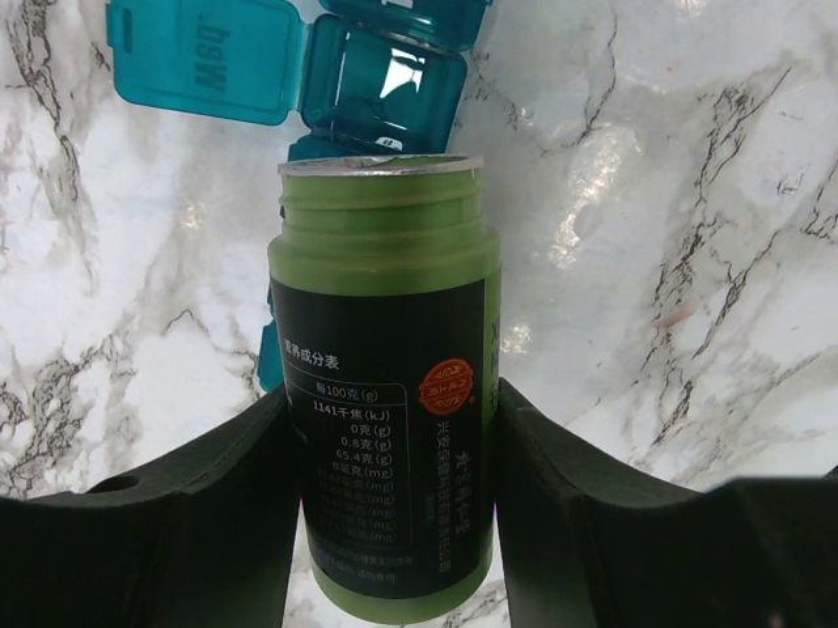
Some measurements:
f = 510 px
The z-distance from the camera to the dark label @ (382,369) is 9.5 centimetres.
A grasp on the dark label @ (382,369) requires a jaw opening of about 3.9 centimetres.
